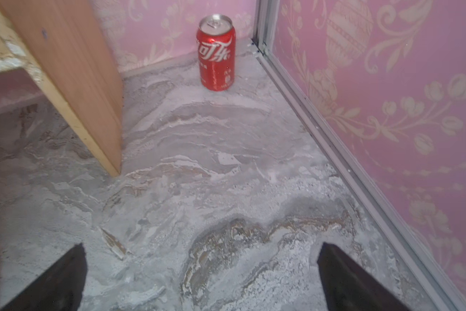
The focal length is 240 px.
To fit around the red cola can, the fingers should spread 61 mm.
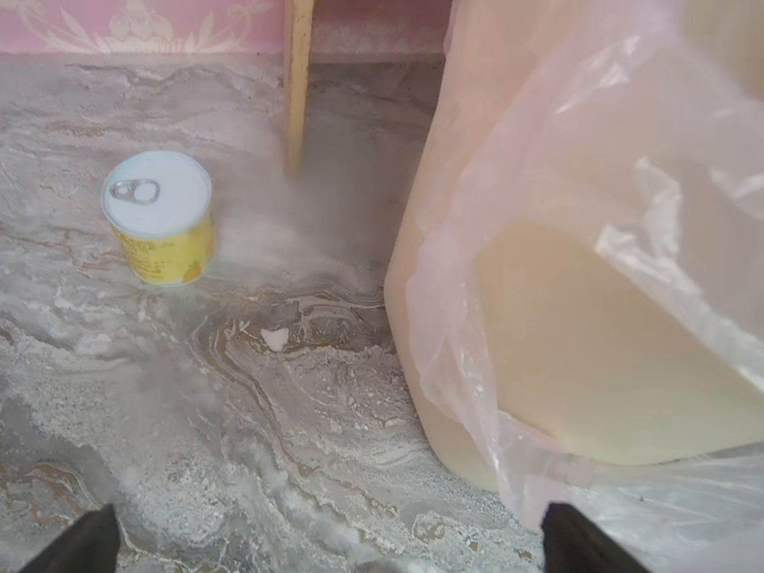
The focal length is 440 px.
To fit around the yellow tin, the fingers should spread 66 mm.
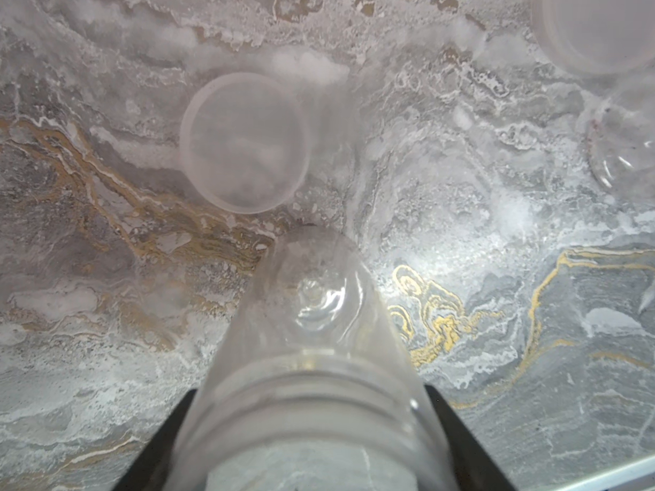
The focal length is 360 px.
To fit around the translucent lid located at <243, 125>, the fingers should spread 57 mm.
